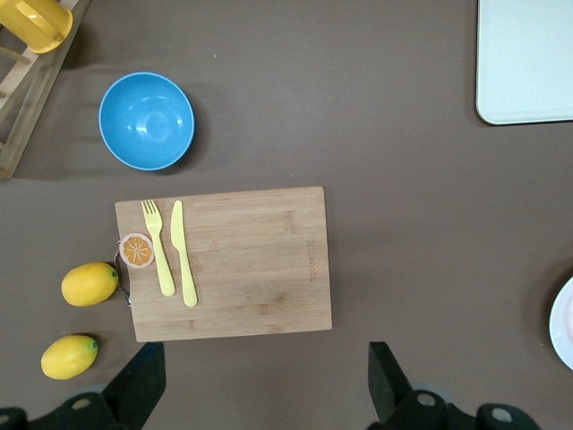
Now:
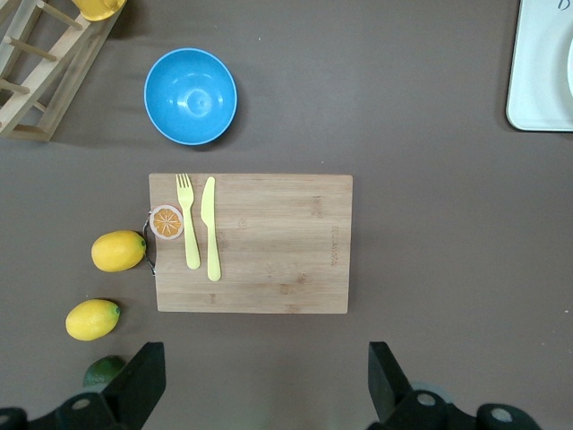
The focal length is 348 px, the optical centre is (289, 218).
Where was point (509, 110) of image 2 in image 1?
[480, 105]
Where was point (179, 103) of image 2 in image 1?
[138, 128]
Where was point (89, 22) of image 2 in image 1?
[37, 55]
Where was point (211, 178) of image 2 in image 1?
[178, 202]
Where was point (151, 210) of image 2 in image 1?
[120, 240]
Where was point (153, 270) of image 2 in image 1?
[128, 300]
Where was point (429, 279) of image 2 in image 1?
[414, 287]
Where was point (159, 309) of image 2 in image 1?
[138, 340]
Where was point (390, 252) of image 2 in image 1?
[371, 262]
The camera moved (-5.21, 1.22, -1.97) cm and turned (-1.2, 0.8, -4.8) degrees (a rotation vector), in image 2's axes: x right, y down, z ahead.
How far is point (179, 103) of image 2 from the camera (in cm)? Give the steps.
Same point in image 1: (138, 128)
Lens distortion: small
With the camera's turn undone = (138, 128) rotated by (1.2, -0.8, 4.8) degrees = (140, 107)
Disparity in x = 140 - 179 = -39 px
Pixels from centre = 140 - 289 = -149 px
Depth = (focal length × move right - pixels from centre × move ahead) / disparity = (348 × (-5.21) - (-149) × (-1.97)) / (-39) = (-1813.08 - 293.53) / (-39) = -2106.61 / (-39) = 54.0 cm
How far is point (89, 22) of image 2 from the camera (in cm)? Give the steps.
Same point in image 1: (37, 55)
Lens distortion: small
With the camera's turn undone = (37, 55) rotated by (1.2, -0.8, 4.8) degrees = (42, 23)
Disparity in x = 42 - 89 = -47 px
Pixels from centre = 42 - 289 = -247 px
Depth = (focal length × move right - pixels from centre × move ahead) / disparity = (348 × (-5.21) - (-247) × (-1.97)) / (-47) = (-1813.08 - 486.59) / (-47) = -2299.67 / (-47) = 48.9 cm
